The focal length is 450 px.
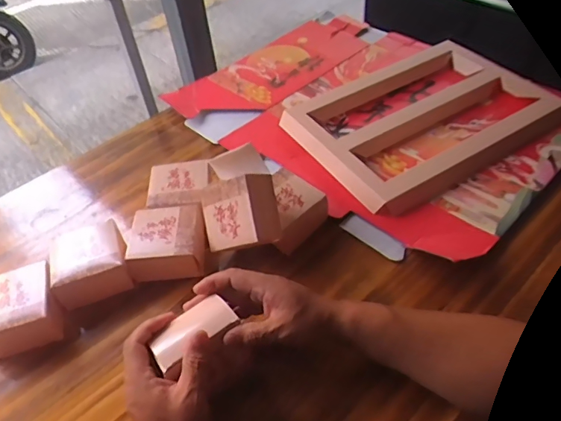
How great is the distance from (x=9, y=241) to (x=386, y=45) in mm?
774

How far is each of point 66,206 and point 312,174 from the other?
15.52 inches

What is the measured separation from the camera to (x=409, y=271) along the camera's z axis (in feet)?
1.897

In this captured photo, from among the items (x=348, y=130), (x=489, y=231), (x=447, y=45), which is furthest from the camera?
(x=447, y=45)

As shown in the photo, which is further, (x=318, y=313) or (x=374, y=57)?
(x=374, y=57)

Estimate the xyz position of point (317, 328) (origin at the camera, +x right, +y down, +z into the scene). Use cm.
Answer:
(3.7, 12.0, 45.6)

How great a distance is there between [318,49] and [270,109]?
19.9cm

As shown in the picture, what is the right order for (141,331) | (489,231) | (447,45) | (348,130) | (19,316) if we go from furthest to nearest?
(447,45), (348,130), (489,231), (19,316), (141,331)

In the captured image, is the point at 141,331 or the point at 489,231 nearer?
the point at 141,331

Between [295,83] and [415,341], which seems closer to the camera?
[415,341]

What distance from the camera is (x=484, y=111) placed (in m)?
0.763

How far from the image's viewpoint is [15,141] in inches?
90.17

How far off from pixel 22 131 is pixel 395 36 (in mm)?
2123

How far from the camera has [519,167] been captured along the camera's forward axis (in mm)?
675

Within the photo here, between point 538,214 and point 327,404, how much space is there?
0.391 meters

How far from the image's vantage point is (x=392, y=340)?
0.456 metres

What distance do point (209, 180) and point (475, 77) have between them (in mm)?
515

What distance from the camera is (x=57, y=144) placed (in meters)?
2.246

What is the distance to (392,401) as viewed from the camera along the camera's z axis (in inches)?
18.67

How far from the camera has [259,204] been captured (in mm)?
552

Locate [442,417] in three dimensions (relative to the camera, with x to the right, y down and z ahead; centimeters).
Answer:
(16.6, 21.3, 46.1)

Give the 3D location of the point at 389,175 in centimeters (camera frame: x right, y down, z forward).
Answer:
(16.6, -5.3, 68.4)

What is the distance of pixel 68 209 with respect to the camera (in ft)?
2.342
